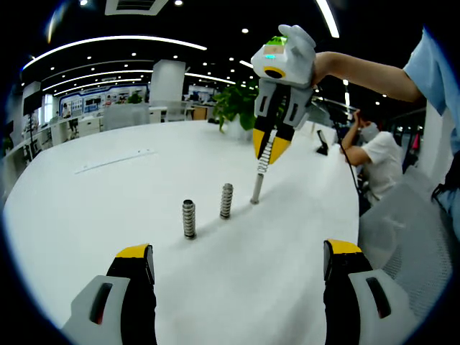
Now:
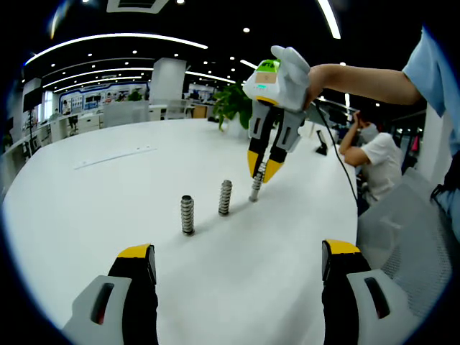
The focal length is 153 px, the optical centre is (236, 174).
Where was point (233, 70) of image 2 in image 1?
[232, 70]
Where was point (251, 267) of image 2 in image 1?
[253, 269]
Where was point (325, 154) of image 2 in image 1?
[326, 154]
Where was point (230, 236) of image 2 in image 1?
[232, 239]
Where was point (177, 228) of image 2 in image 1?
[178, 233]
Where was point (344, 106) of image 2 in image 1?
[344, 104]
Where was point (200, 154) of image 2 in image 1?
[200, 157]
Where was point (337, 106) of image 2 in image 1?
[337, 105]
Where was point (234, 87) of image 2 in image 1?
[234, 88]
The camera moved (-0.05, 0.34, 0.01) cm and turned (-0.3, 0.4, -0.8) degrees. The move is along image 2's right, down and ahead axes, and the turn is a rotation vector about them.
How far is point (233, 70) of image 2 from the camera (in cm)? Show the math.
In image 1: (232, 70)
Lens distortion: too large to triangulate
Depth by eye ≈ 531.0 cm
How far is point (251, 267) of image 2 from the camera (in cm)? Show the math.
In image 1: (253, 269)
Lens distortion: too large to triangulate
Depth by eye ≈ 15.9 cm
